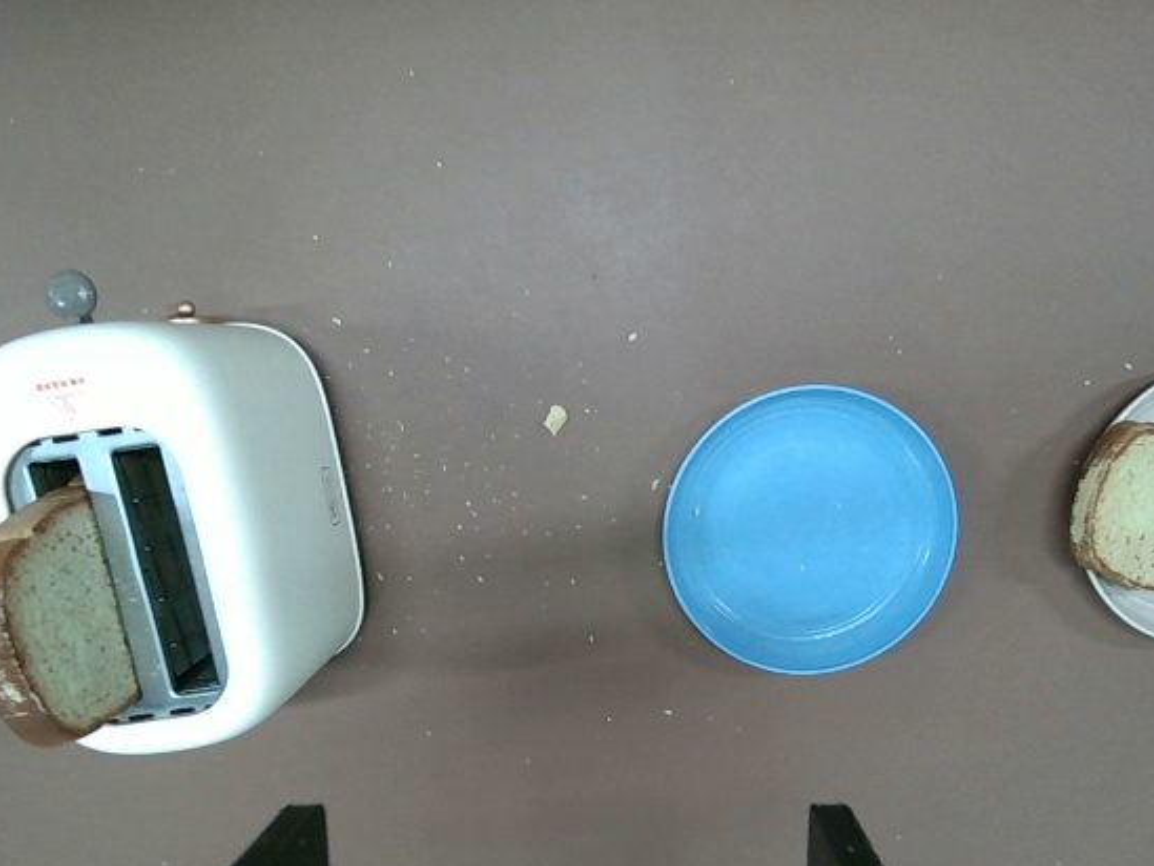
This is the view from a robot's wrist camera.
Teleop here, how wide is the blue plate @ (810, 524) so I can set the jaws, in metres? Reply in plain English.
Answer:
In reality, the blue plate @ (810, 524) is 0.198 m wide.
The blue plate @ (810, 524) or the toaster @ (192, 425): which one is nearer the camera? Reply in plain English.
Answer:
Comparing the blue plate @ (810, 524) with the toaster @ (192, 425), the nearer to the camera is the toaster.
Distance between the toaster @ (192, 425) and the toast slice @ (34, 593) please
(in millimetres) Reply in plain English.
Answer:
The distance of the toaster @ (192, 425) from the toast slice @ (34, 593) is about 100 mm.
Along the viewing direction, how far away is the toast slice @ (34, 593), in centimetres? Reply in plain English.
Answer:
In this image, the depth of the toast slice @ (34, 593) is roughly 35.5 cm.
